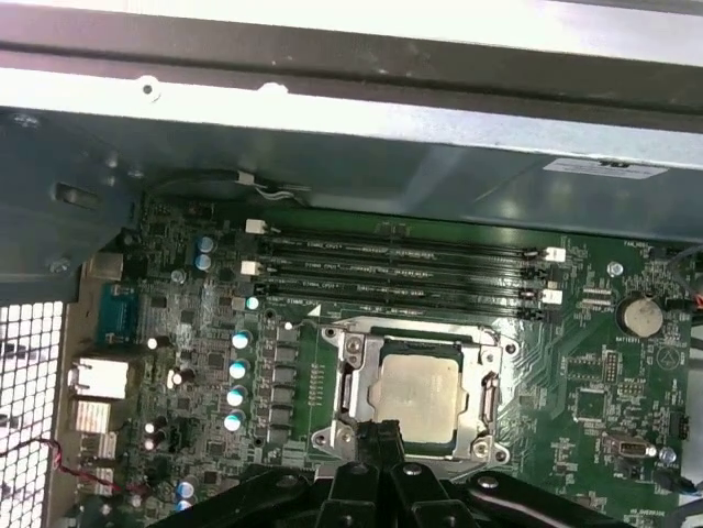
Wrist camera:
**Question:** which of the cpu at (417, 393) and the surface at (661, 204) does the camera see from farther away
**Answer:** It's the cpu at (417, 393).

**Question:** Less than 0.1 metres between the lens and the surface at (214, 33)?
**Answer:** Yes

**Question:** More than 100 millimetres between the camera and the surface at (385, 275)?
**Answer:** Yes

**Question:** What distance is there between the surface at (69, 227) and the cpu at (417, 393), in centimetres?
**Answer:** Best guess: 16.6 centimetres.

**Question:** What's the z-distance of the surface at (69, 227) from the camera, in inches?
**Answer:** It's roughly 5.9 inches from the lens.

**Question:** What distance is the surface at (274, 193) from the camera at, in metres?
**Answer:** It's roughly 0.204 metres from the lens.

